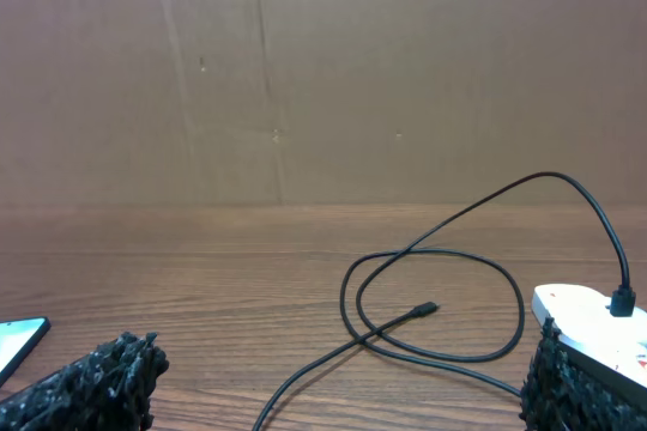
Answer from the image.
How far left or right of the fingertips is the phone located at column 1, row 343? Close to 329 millimeters left.
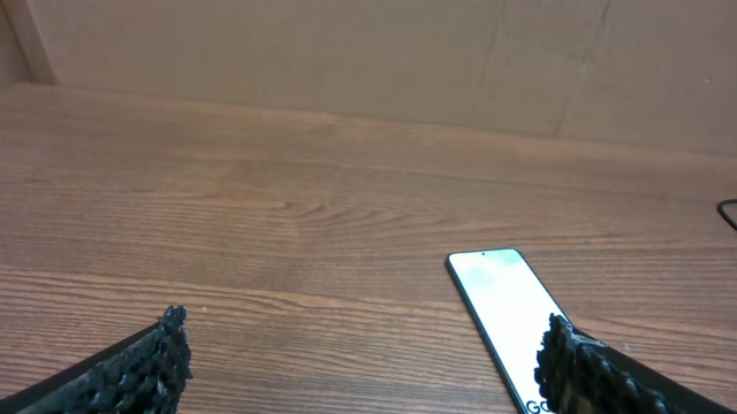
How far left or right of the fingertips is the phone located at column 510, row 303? Close to 117 millimeters right.
